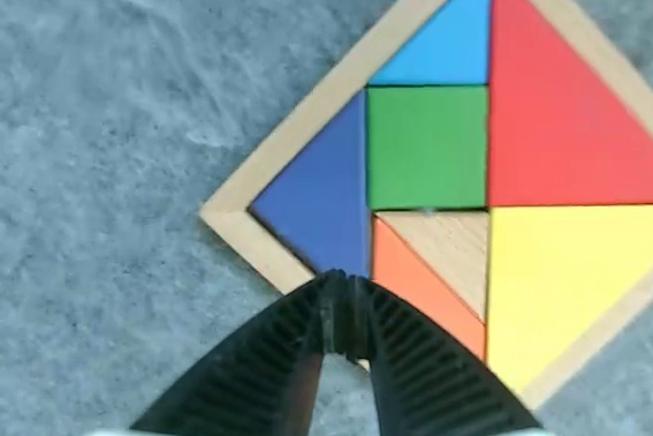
To pick up the green square, how wide is it across? Answer: About 3.5 cm
Can you estimate how far the square wooden tray near (346,84) is from the green square near (427,147)? Answer: About 3.0 cm
Based on this photo, what's the distance between the small light blue triangle near (450,37) and the large red triangle near (564,119)? Answer: About 4.1 cm
Next, the distance between the large yellow triangle near (576,279) and the slim orange triangle near (420,286). Answer: About 4.8 cm
